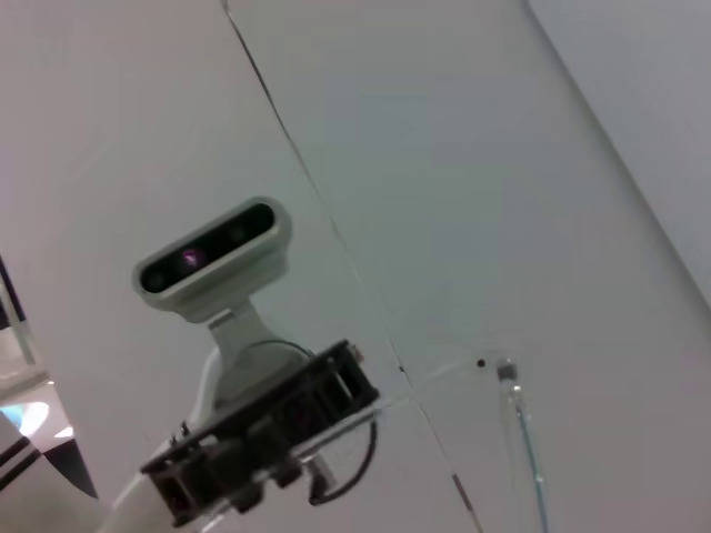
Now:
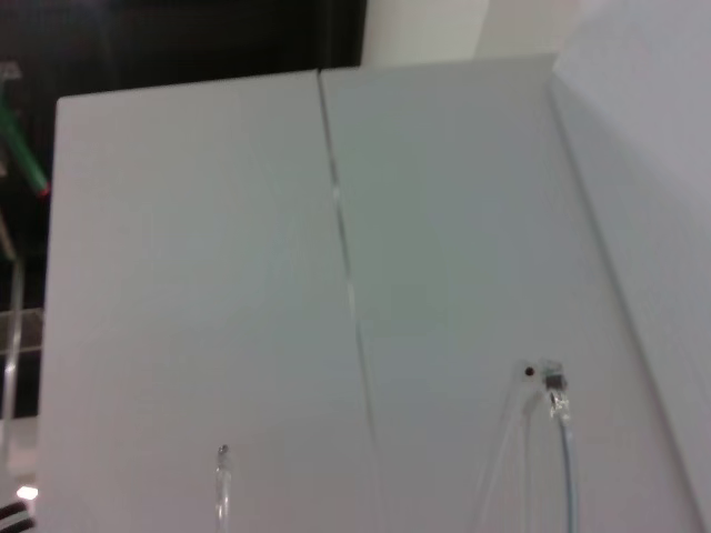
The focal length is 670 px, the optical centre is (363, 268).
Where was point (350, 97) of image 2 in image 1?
out of view
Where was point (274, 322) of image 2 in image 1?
[213, 169]
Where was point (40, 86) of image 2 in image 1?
out of view
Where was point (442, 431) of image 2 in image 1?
[402, 223]
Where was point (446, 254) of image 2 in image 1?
[360, 48]
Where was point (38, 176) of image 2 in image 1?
out of view
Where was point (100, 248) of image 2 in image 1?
[11, 146]
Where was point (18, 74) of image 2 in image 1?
out of view
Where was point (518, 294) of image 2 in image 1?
[442, 68]
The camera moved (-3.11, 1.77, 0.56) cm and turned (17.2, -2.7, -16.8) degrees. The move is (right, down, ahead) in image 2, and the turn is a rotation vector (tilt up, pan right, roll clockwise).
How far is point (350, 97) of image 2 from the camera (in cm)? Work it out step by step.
Match in image 1: out of view, so can't triangulate
Estimated depth ≈ 100.9 cm
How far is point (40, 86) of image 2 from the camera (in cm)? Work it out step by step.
Match in image 1: out of view, so can't triangulate
Estimated depth ≈ 325.1 cm
